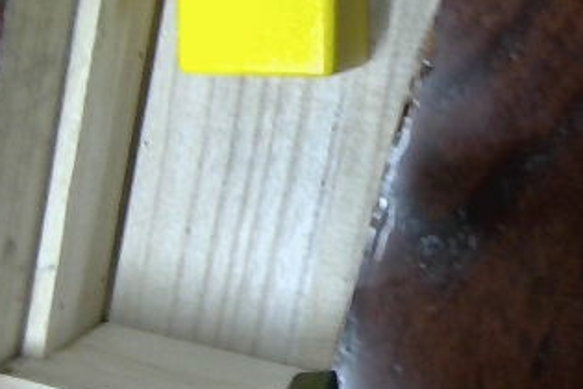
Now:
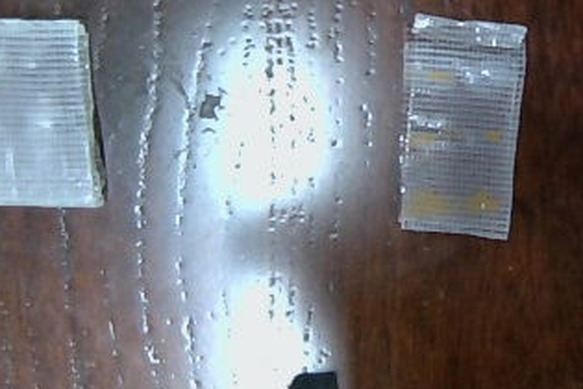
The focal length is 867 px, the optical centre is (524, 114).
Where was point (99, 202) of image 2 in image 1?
out of view
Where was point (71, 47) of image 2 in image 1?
out of view
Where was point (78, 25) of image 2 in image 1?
out of view
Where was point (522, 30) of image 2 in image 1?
out of view
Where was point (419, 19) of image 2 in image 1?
out of view
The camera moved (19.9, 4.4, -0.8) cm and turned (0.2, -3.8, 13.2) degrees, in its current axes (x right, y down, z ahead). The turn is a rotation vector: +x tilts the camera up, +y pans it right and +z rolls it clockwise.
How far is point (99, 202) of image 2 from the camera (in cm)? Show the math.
Same point in image 1: out of view, so can't triangulate
Depth ≈ 24.0 cm
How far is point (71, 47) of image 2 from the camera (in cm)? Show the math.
Same point in image 1: out of view, so can't triangulate
Depth ≈ 23.2 cm
